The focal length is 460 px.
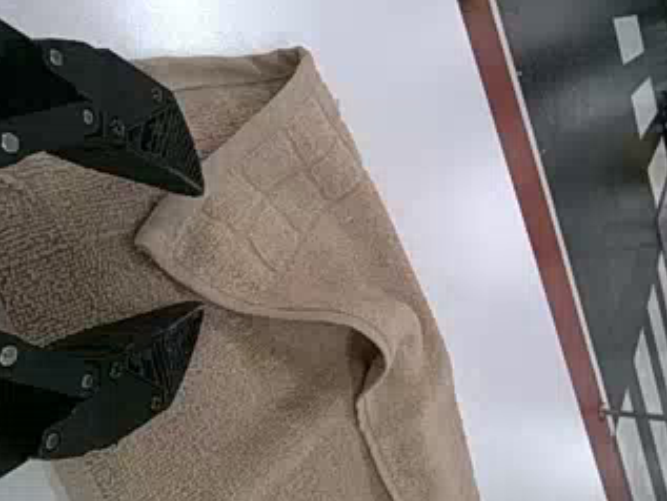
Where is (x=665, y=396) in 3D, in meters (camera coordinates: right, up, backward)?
(3.422, -1.509, -4.447)

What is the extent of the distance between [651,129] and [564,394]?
7118 millimetres

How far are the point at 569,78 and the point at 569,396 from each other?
3741 millimetres

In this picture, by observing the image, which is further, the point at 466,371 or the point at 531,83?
the point at 531,83

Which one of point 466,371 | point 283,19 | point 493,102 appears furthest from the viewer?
point 493,102

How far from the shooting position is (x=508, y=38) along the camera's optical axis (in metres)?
2.69

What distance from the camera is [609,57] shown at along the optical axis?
185.86 inches

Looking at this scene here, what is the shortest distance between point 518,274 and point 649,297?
16.809 feet

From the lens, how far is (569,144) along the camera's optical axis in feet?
10.84

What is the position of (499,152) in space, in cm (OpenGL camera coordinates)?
(17.6, 10.3, -46.9)

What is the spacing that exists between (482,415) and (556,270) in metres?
2.69

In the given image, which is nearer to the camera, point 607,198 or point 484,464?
point 484,464

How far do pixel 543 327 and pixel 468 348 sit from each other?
16.0 centimetres

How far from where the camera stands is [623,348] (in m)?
3.62

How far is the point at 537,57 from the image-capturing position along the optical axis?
10.008 ft

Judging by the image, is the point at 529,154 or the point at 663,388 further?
the point at 663,388

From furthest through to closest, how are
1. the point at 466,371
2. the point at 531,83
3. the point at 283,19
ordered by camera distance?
the point at 531,83, the point at 466,371, the point at 283,19

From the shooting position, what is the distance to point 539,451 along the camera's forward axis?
457 millimetres

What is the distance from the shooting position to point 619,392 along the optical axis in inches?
132.49

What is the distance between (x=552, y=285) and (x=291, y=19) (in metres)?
2.75

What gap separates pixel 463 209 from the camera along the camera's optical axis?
16.26 inches

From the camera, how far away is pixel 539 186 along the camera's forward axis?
8.951 ft

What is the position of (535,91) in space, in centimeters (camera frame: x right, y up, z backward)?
(133.7, 105.2, -291.9)
